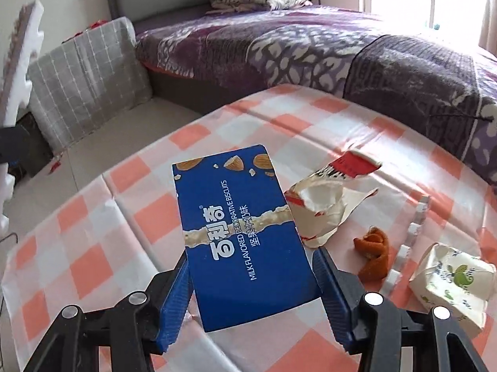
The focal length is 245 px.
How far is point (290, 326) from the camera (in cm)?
17.4
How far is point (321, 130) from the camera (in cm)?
33.9
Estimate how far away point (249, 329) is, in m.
0.177
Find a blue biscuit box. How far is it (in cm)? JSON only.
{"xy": [241, 234], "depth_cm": 11.1}
